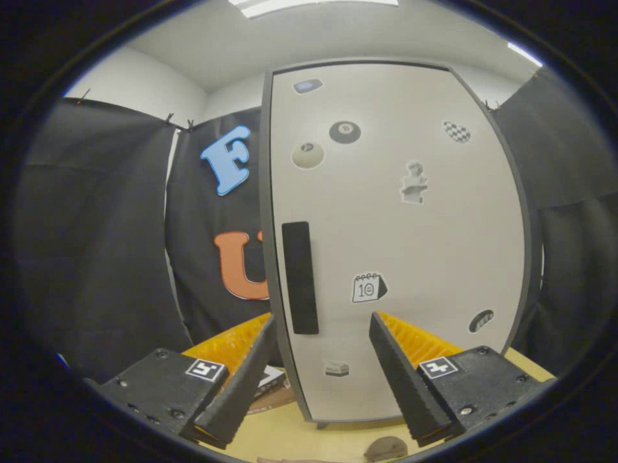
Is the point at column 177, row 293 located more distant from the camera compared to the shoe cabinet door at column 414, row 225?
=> yep
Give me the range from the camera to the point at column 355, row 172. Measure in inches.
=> 9.5 in from the camera.
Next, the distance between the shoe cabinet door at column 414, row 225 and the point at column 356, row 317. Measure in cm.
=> Around 14.6 cm, point to point.
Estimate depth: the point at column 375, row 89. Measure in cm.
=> That's 24.0 cm.
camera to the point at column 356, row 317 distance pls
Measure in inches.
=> Maybe 9.2 in.
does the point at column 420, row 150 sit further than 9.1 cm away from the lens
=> yep
